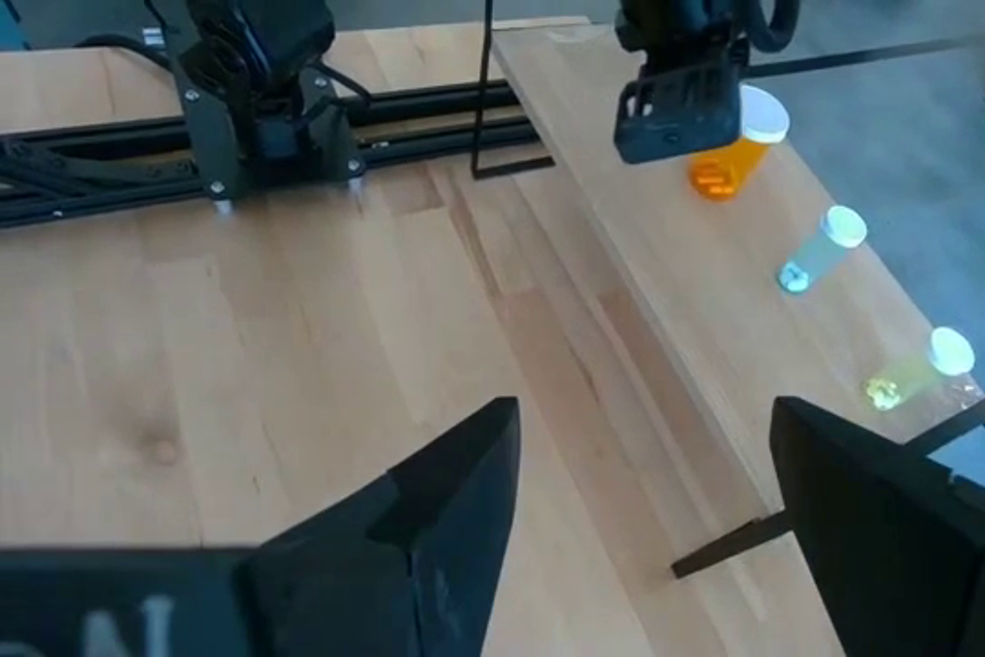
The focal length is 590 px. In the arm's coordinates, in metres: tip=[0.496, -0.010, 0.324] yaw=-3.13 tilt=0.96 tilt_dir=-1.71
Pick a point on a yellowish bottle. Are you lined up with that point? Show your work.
Yellowish bottle: at (920, 371)
Going straight down, the gripper lands at: (485, 626)
Error right in the image ≈ 0.220 m
Error up in the image ≈ 0.117 m
Image right, in the arm's axes = (cos(yaw), sin(yaw)) = (cos(-3.13), sin(-3.13)) = (-1.000, -0.012)
Image up, in the arm's axes = (-sin(yaw), cos(yaw)) = (0.012, -1.000)
Move = error right × image right + error up × image up = 0.220 × (-1.000, -0.012) + 0.117 × (0.012, -1.000) = (-0.219, -0.120) m
Target = tip + move = (0.496, -0.010) + (-0.219, -0.120) = (0.277, -0.130) m
Length of the move = √((-0.219)² + (-0.120)²) = 0.250 m
Lined up (within 0.02 m)? 0.250 ≥ 0.02, so no
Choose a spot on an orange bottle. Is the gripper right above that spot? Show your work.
Orange bottle: at (721, 166)
Going straight down, the gripper lands at: (485, 626)
Error right in the image ≈ 0.121 m
Error up in the image ≈ 0.271 m
Image right, in the arm's axes = (cos(yaw), sin(yaw)) = (cos(-3.13), sin(-3.13)) = (-1.000, -0.012)
Image up, in the arm's axes = (-sin(yaw), cos(yaw)) = (0.012, -1.000)
Move = error right × image right + error up × image up = 0.121 × (-1.000, -0.012) + 0.271 × (0.012, -1.000) = (-0.118, -0.272) m
Target = tip + move = (0.496, -0.010) + (-0.118, -0.272) = (0.378, -0.282) m
Length of the move = √((-0.118)² + (-0.272)²) = 0.296 m
Lined up (within 0.02 m)? 0.296 ≥ 0.02, so no
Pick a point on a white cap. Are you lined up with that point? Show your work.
White cap: at (953, 354)
Going straight down, the gripper lands at: (485, 626)
Error right in the image ≈ 0.227 m
Error up in the image ≈ 0.119 m
Image right, in the arm's axes = (cos(yaw), sin(yaw)) = (cos(-3.13), sin(-3.13)) = (-1.000, -0.012)
Image up, in the arm's axes = (-sin(yaw), cos(yaw)) = (0.012, -1.000)
Move = error right × image right + error up × image up = 0.227 × (-1.000, -0.012) + 0.119 × (0.012, -1.000) = (-0.226, -0.122) m
Target = tip + move = (0.496, -0.010) + (-0.226, -0.122) = (0.270, -0.132) m
Length of the move = √((-0.226)² + (-0.122)²) = 0.257 m
Lined up (within 0.02 m)? 0.257 ≥ 0.02, so no
